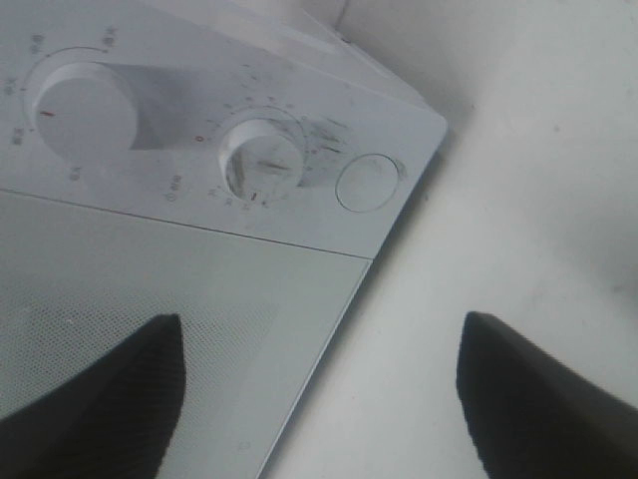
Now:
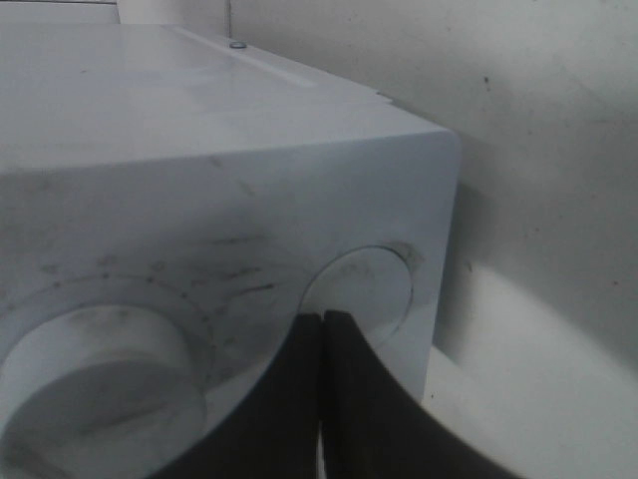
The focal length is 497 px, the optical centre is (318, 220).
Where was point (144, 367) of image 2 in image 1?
[290, 149]
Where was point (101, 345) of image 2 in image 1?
[280, 133]
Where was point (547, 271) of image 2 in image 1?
[459, 203]
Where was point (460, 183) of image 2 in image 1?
[439, 155]
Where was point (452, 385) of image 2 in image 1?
[391, 263]
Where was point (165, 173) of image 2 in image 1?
[326, 81]
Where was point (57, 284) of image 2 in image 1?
[269, 106]
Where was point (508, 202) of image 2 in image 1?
[456, 168]
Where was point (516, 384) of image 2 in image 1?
[424, 259]
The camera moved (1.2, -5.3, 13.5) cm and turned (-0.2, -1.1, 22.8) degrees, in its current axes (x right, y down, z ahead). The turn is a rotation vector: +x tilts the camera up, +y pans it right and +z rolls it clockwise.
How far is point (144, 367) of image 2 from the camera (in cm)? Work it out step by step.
In image 1: (290, 149)
Lens distortion: small
Corrected for the turn = (290, 149) rotated by (0.2, 1.1, -22.8) degrees = (274, 162)
Disparity in y = 162 - 367 = -205 px
Pixels from centre = 162 - 220 = -58 px
Depth = (focal length · move down - pixels from centre · move ahead) / disparity = (497 · (-5.3) - (-58) · 13.5) / (-205) = (-2634.1 - (-783)) / (-205) = -1851.1 / (-205) = 9.0 cm
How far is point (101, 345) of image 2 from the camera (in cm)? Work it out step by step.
In image 1: (280, 133)
Lens distortion: small
Corrected for the turn = (280, 133) rotated by (0.2, 1.1, -22.8) degrees = (258, 151)
Disparity in y = 151 - 345 = -194 px
Pixels from centre = 151 - 220 = -69 px
Depth = (focal length · move down - pixels from centre · move ahead) / disparity = (497 · (-5.3) - (-69) · 13.5) / (-194) = (-2634.1 - (-931.5)) / (-194) = -1702.6 / (-194) = 8.8 cm
